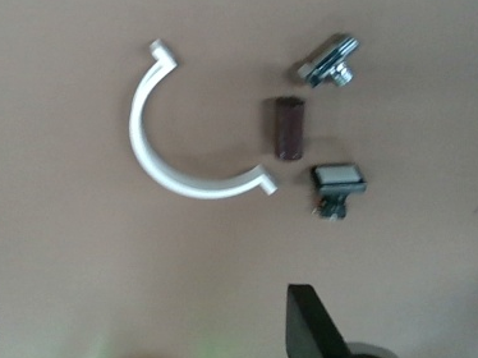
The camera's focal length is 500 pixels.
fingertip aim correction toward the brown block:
Right by 12.5 centimeters / up by 3.1 centimeters.
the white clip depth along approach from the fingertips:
35.0 centimeters.
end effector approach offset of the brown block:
32.9 centimeters.
